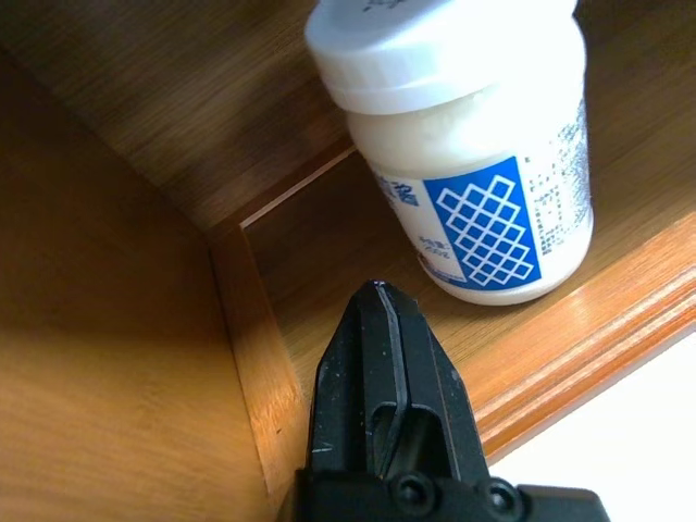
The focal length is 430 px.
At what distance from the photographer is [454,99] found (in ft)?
0.29

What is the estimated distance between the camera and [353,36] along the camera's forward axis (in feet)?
0.29

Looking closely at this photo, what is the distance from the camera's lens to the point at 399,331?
8.4 centimetres

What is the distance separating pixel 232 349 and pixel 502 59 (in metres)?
0.17

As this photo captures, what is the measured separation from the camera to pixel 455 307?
6.04 inches

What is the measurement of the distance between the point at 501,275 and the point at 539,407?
4.0cm

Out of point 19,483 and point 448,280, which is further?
point 448,280

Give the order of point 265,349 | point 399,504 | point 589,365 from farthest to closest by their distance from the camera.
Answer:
point 265,349, point 589,365, point 399,504

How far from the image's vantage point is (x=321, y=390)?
0.07 metres

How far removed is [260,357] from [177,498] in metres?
0.08

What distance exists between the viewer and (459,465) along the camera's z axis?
63 mm

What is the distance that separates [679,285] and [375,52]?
0.11m

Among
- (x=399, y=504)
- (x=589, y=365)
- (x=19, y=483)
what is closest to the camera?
(x=399, y=504)

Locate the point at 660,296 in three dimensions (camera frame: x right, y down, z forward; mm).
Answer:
(93, 10, 125)

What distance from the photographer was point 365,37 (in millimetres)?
87

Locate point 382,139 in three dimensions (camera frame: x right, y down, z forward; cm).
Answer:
(0.8, -2.9, 10.2)

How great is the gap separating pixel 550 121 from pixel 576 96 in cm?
1.2

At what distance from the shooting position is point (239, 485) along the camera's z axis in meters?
0.13

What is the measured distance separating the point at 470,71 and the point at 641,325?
0.09 meters

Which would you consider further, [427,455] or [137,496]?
[137,496]

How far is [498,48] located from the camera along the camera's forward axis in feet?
0.27

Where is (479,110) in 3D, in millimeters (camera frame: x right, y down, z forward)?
(28, -32, 90)
